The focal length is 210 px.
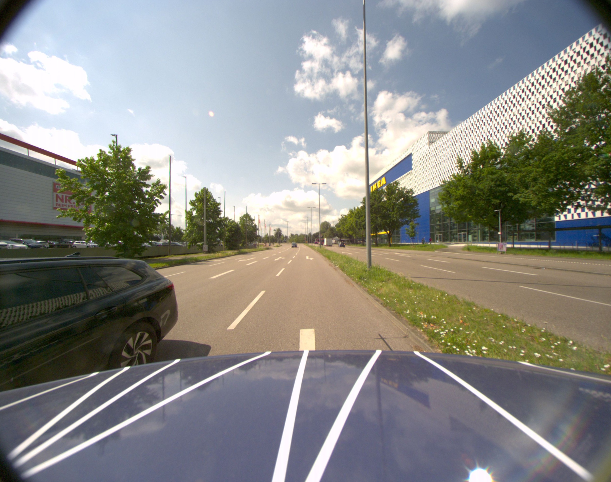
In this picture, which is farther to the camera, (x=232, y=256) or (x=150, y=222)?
(x=232, y=256)

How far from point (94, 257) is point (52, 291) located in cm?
2686

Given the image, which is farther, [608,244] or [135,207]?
[608,244]

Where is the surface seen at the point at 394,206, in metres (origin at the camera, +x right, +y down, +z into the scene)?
(19.19, -8.08, 46.66)

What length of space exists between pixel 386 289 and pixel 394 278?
205 cm

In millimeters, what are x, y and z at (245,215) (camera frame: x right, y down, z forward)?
(-17504, -8008, 60891)

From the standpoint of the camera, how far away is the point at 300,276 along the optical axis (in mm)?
10112

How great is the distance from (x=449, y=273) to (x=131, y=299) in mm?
12581

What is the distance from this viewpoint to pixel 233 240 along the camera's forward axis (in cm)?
4759

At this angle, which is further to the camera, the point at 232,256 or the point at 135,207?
the point at 232,256

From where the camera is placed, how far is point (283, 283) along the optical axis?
28.7 ft

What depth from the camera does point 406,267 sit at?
42.9 ft

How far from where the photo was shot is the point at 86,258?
2037 cm

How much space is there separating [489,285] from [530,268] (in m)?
9.27

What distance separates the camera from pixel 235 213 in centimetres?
6947

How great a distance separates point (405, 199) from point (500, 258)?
30212 mm

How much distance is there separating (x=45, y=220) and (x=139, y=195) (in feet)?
243

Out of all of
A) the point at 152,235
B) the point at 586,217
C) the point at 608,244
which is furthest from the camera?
the point at 586,217

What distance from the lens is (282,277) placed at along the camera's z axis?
10.2 metres

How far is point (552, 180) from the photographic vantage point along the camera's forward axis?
60.3 ft

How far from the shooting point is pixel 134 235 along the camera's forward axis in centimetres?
1889

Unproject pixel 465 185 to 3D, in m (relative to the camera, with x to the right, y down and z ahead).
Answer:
(18.57, -6.79, 25.13)

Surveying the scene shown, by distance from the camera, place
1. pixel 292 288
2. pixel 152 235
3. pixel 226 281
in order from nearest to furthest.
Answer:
pixel 292 288, pixel 226 281, pixel 152 235
